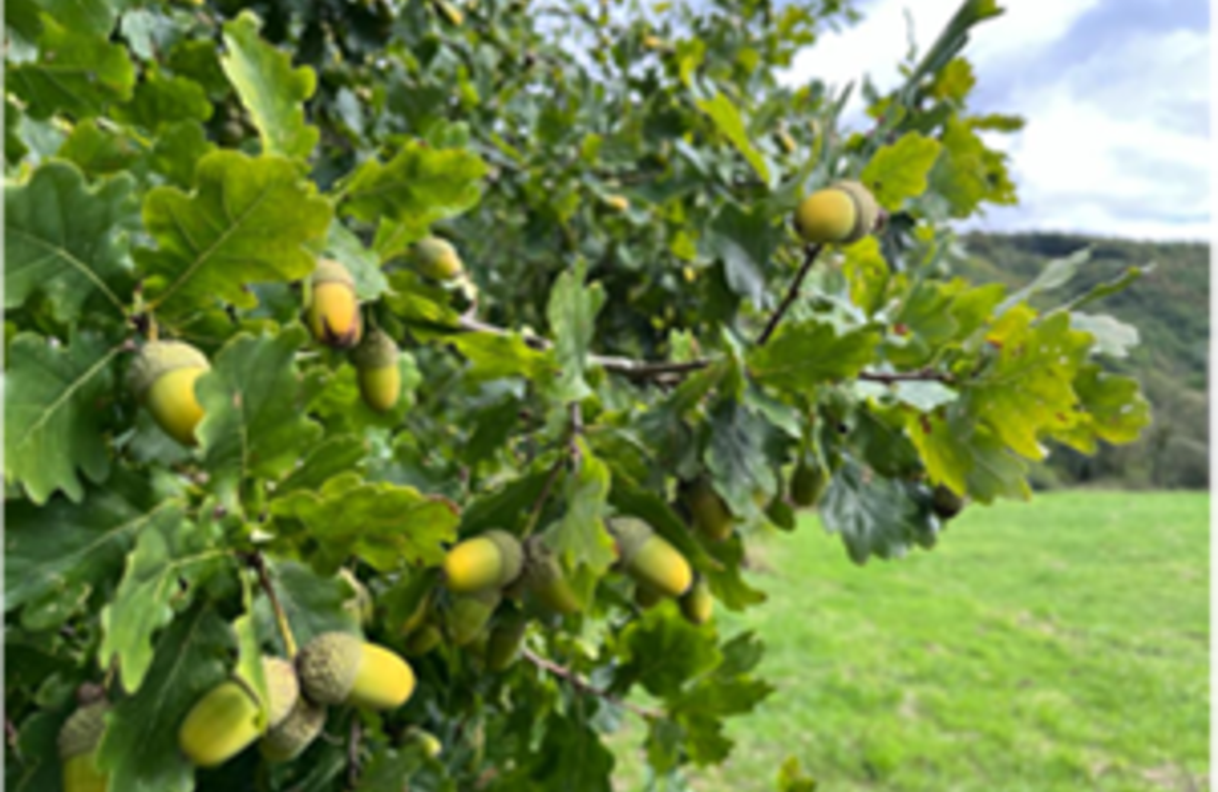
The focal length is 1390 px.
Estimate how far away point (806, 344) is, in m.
0.397
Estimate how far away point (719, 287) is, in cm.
45.5
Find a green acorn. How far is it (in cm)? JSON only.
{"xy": [353, 672], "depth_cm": 33.9}
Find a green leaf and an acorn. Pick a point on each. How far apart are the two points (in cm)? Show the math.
Green leaf: pixel (230, 233), depth ≈ 31.5 cm
Acorn: pixel (236, 715), depth ≈ 32.0 cm
Offset across the image ≈ 11.0 cm
Depth offset = 32.0 − 31.5 = 0.5 cm
Straight-line distance = √(offset across the image² + depth offset²) = √(11.0² + 0.5²) = 11.0 cm
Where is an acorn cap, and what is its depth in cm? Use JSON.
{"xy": [162, 363], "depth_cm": 31.3}
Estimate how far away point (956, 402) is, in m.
0.427
